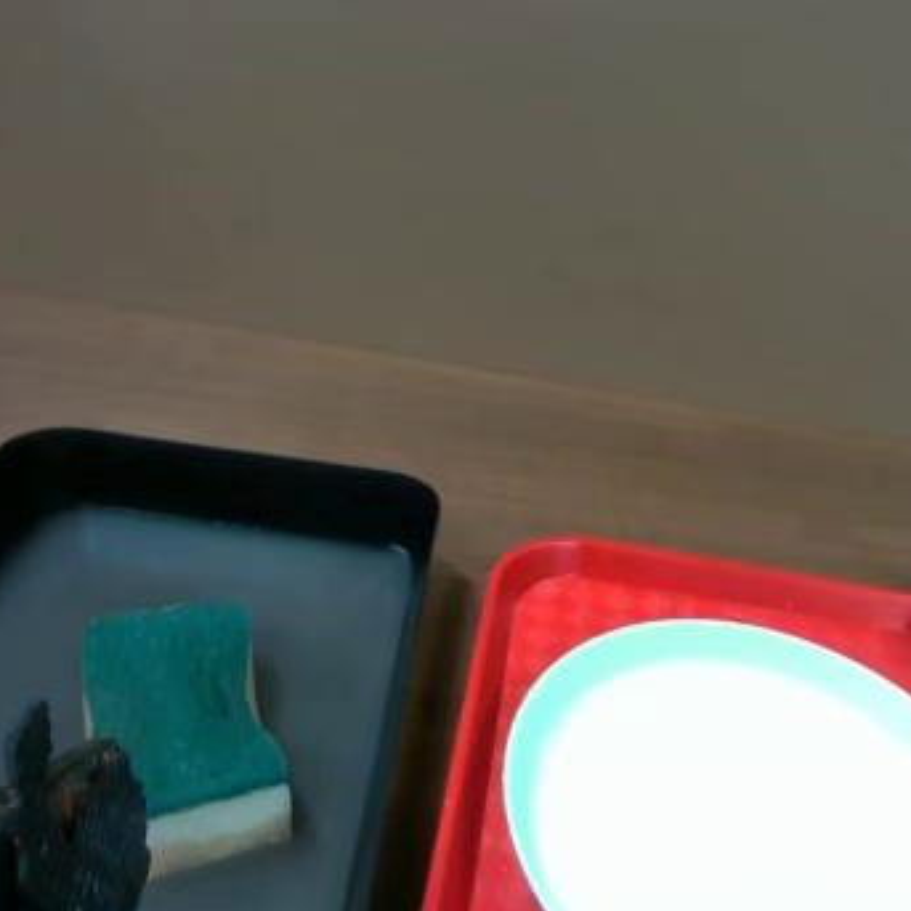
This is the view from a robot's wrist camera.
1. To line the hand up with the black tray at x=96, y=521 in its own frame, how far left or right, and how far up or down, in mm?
Move 212 mm left and 112 mm down.
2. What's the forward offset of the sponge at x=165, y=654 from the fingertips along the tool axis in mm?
Around 161 mm to go.
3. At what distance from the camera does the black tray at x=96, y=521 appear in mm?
About 382 mm.
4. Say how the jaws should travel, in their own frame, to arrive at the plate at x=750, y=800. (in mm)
In the end effector's frame, the offset from the fingertips to the plate at x=750, y=800 is 64 mm right, 169 mm down and 158 mm forward.
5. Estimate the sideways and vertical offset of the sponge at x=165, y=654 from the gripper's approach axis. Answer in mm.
It's 136 mm left and 107 mm down in the gripper's frame.
